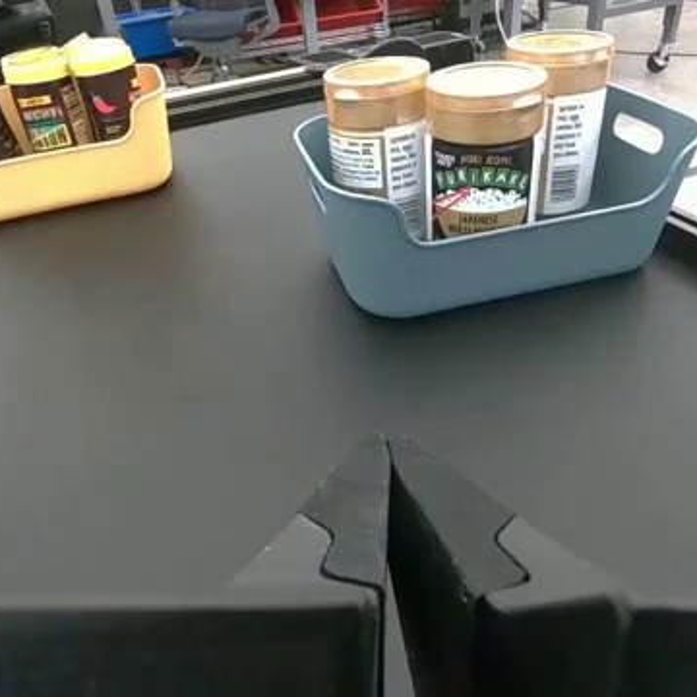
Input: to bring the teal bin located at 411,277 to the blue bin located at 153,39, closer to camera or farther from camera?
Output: Farther.
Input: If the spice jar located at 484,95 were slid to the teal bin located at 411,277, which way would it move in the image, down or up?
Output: Down.
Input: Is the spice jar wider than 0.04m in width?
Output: Yes.
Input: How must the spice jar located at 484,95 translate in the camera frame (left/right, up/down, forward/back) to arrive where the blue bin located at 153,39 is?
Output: 1.084m to the left, then 1.658m up, then 3.273m forward.
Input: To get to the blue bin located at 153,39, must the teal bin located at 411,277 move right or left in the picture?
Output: Left.
